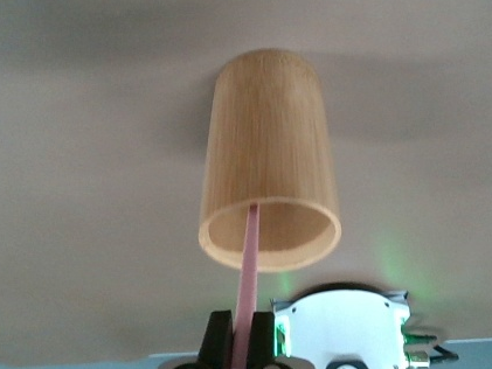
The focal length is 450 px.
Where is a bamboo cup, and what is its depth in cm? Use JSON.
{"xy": [268, 140], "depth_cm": 25.7}
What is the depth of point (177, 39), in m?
0.30
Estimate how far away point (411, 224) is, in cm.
48.1
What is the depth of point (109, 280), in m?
0.58
